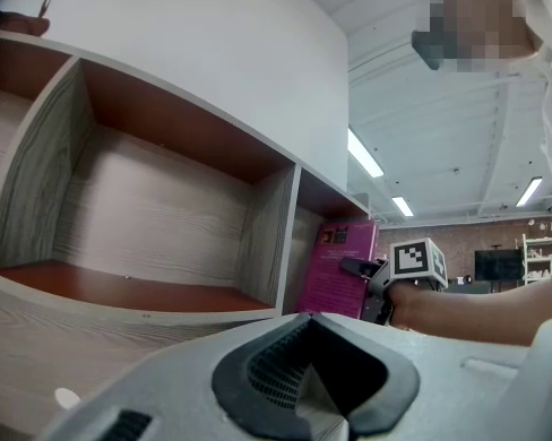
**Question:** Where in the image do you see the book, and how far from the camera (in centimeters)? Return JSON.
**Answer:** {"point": [335, 269], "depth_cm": 36.2}

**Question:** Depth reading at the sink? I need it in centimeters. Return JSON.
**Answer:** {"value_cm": null}

